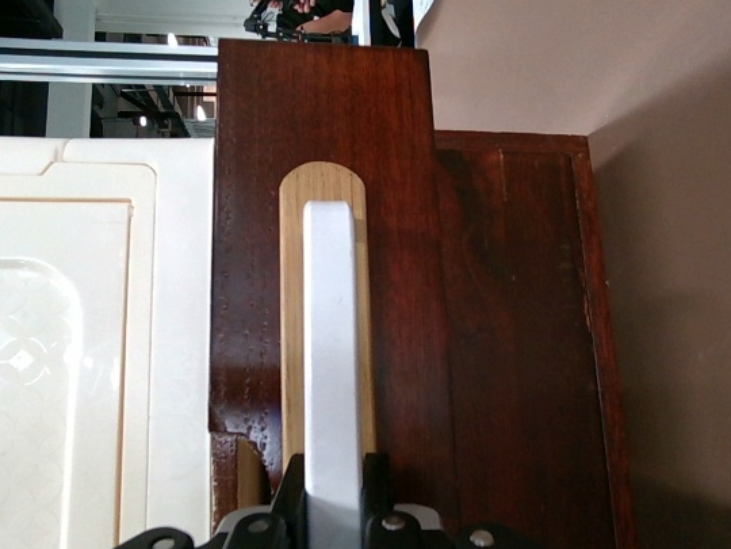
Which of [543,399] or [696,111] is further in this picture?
[543,399]

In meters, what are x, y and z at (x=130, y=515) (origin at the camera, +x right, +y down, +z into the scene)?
(-0.108, 0.111, 0.239)

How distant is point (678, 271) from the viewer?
0.743 ft

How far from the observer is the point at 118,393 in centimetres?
24.9

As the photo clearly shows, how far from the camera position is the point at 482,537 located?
4.19 inches

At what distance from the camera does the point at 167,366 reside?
0.832 feet

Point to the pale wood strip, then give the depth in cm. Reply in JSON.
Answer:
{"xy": [290, 294], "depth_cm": 17.1}

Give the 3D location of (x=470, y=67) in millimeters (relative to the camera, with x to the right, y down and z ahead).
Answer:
(100, -197, 502)

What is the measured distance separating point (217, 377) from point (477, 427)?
0.471 feet

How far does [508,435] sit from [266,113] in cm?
18.9

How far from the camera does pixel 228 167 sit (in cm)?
18.7

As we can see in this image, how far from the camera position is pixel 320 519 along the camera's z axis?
0.131 metres

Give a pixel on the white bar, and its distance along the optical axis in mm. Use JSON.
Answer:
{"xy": [335, 401], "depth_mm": 140}

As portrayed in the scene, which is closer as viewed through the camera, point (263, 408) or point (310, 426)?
point (310, 426)

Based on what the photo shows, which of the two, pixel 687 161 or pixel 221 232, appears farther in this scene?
pixel 687 161

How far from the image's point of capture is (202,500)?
0.799 feet

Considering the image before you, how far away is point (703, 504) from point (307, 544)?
7.04 inches

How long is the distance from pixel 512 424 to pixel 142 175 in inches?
8.91

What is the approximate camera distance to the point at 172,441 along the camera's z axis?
0.247 meters
